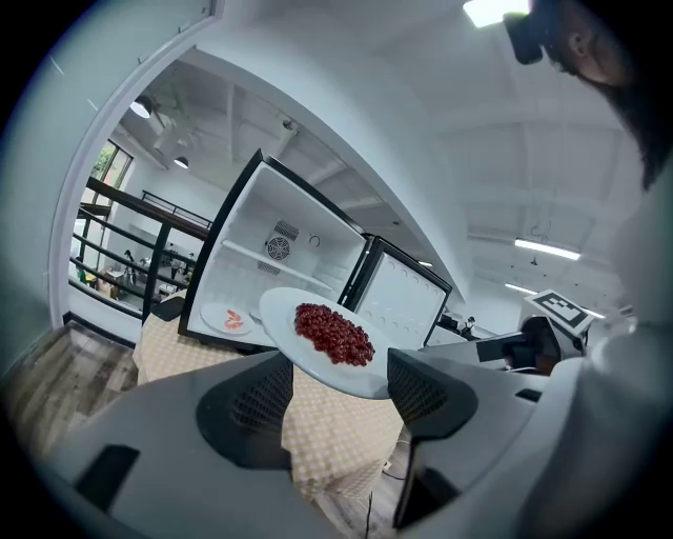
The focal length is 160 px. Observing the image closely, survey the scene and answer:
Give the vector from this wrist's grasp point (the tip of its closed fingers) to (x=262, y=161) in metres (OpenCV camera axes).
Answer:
(-0.175, -0.294, 0.177)

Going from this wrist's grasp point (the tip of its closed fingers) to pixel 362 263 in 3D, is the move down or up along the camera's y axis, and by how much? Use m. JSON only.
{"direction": "up", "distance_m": 0.078}

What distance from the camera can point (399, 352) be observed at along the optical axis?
86 mm

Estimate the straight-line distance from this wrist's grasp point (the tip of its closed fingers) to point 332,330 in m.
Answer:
0.018

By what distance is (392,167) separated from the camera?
157.8 cm

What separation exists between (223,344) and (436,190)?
10.066 ft

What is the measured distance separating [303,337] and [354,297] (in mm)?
382

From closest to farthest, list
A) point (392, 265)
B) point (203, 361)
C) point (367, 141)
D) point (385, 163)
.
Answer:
1. point (203, 361)
2. point (392, 265)
3. point (367, 141)
4. point (385, 163)

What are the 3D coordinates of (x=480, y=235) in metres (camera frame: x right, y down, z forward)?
(3.655, -0.938, 3.257)

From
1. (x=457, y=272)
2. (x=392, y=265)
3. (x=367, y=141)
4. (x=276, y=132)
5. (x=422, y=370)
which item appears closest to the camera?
(x=422, y=370)

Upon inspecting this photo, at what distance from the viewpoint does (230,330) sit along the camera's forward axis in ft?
1.156

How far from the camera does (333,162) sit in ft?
10.518

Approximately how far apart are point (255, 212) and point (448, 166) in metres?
3.345

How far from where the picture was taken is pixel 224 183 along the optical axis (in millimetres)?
3201

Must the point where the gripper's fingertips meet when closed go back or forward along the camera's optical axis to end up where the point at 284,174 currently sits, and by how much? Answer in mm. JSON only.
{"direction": "forward", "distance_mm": 211}

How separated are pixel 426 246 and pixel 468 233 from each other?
2.109 meters

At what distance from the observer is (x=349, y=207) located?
171.04 inches

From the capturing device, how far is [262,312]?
9.6cm

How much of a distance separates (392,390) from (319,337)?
6.0cm

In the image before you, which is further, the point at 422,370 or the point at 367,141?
the point at 367,141

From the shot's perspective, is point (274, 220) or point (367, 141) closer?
point (274, 220)

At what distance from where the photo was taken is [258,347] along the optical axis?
15.42 inches

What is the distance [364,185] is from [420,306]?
3.655 meters

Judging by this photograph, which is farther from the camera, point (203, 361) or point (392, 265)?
point (392, 265)

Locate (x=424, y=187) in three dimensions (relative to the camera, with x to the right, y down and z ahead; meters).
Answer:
(1.243, -1.215, 1.989)

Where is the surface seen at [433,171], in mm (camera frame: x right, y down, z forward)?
(1510, -1598, 2056)

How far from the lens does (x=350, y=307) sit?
0.480 metres
